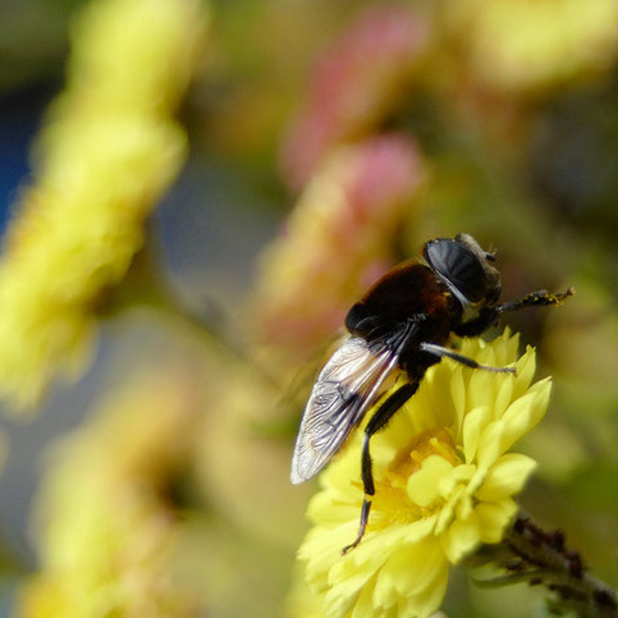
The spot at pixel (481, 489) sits 6.7 cm from the camera.
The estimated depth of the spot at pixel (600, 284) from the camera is 10.6 cm.
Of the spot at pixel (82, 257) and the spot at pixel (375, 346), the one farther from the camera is the spot at pixel (82, 257).
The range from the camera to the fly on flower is 7.5 cm.
